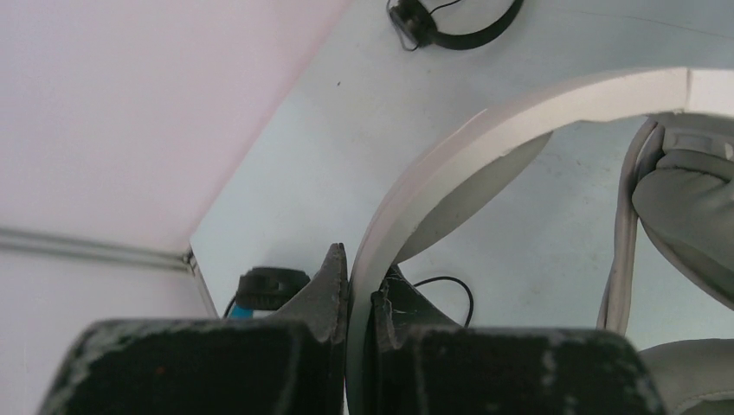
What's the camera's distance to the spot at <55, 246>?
About 60.8 cm from the camera.
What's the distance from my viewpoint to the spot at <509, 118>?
Around 8.3 cm.
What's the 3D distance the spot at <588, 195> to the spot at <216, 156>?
About 60.1 cm.
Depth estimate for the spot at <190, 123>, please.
It's 62.3 cm away.
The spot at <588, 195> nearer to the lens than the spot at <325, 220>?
yes
